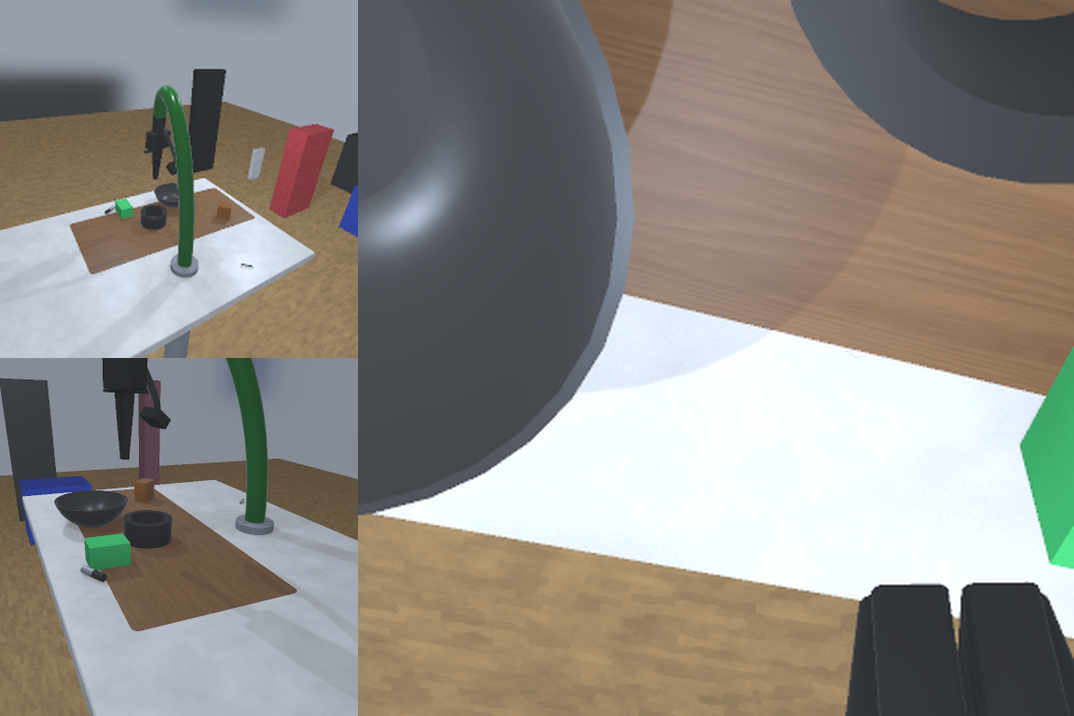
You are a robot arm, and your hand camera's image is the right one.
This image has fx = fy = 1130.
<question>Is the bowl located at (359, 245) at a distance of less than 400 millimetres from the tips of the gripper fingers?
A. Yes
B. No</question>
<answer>A</answer>
